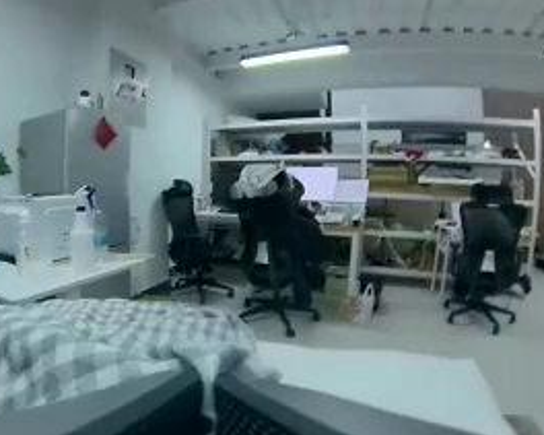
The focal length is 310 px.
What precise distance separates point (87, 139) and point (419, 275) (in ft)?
10.68

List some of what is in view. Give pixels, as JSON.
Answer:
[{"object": "cloth", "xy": [97, 337]}]

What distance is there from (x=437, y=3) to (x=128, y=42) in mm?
2836

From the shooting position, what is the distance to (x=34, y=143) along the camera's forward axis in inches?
55.40

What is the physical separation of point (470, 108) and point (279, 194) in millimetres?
5341

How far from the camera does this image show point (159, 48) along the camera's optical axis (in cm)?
248.8

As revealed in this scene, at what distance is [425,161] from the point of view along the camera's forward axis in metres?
3.18

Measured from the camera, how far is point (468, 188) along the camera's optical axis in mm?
2955

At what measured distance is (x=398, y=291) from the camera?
3096 mm

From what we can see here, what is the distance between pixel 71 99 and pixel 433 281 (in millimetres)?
3678

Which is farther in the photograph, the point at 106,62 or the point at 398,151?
the point at 398,151

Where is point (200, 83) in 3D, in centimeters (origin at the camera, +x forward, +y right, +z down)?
(363.8, -85.6, -171.0)

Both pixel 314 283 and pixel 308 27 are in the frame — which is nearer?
pixel 314 283

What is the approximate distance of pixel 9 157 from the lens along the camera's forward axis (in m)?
1.41

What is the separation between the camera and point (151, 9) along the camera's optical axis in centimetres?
231.6

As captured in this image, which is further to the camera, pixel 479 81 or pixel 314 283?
pixel 479 81

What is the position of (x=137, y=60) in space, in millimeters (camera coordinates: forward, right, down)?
(2215, -1072, -1317)

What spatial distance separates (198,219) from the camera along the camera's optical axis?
3.29m
